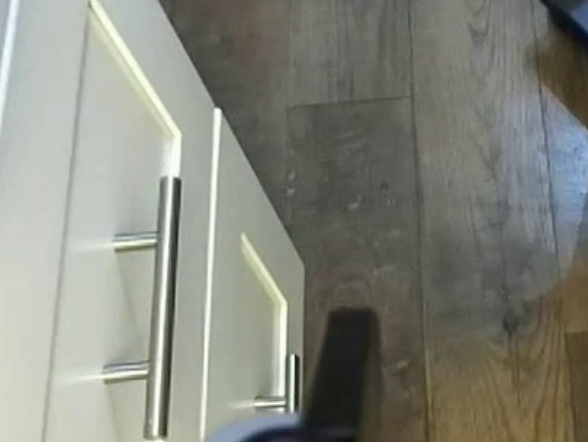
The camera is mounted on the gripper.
**Question:** Please determine whether the point at 339,169 is closer to the camera than the point at 92,205.
**Answer:** No

**Question:** Please determine whether the point at 375,117 is closer to the camera than the point at 433,426.
**Answer:** No

**Question:** Please determine whether the point at 164,45 is closer to the camera than the point at 546,375.
**Answer:** Yes

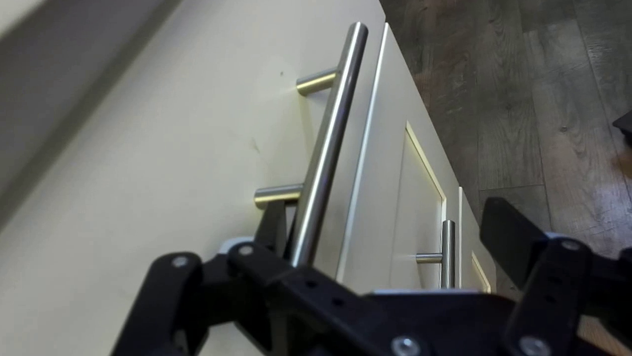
**Question:** Please determine whether the drawer handle located at 328,142 is closer to the camera than the floor located at 514,122.
**Answer:** Yes

**Question:** Please determine whether the point at 343,76 is closer to the camera than the point at 179,233.
**Answer:** No

**Question:** Please determine whether the point at 436,33 is closer to the camera than the point at 546,108.
**Answer:** No

